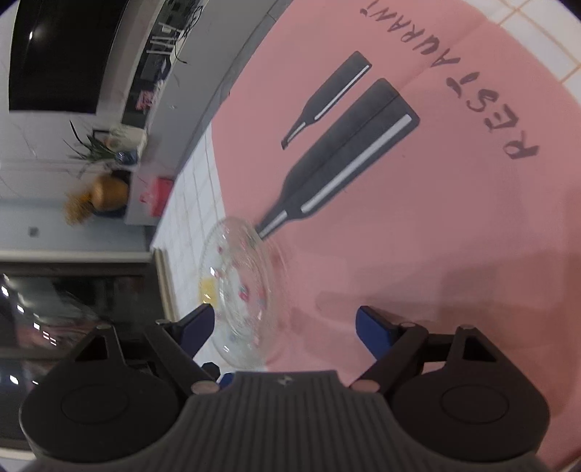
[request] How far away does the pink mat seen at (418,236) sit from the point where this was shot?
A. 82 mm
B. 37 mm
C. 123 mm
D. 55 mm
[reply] C. 123 mm
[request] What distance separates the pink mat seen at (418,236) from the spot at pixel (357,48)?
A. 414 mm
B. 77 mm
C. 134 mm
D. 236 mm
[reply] C. 134 mm
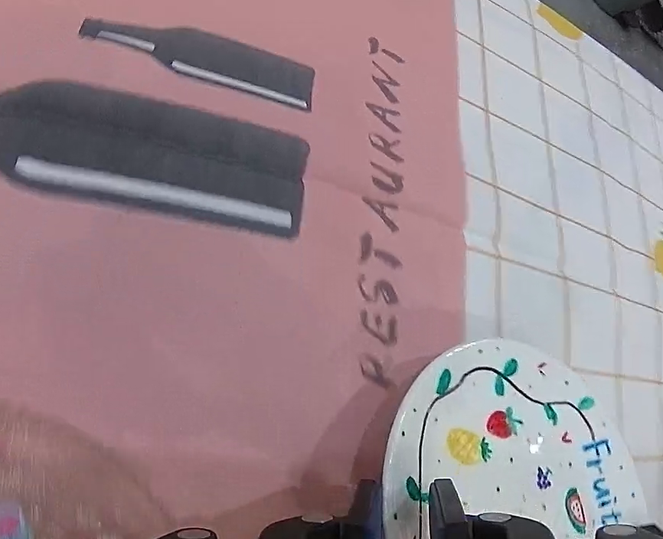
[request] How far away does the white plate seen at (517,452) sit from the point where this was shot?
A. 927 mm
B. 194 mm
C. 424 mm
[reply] B. 194 mm
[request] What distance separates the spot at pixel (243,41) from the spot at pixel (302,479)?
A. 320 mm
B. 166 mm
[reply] B. 166 mm
